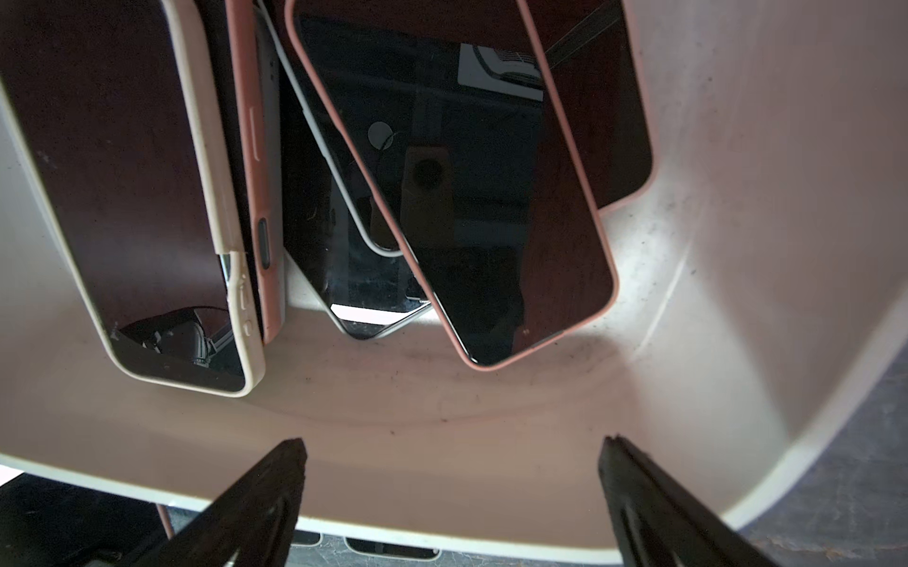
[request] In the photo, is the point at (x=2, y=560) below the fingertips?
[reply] yes
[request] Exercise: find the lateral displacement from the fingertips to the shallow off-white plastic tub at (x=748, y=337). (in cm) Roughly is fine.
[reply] right 10
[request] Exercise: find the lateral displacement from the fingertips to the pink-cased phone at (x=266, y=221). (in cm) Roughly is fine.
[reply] left 8
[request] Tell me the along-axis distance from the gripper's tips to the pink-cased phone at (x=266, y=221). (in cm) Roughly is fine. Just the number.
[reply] 7
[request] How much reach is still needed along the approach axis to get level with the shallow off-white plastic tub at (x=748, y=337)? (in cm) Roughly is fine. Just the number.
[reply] 3
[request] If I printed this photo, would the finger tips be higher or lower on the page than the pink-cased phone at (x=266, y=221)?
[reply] lower
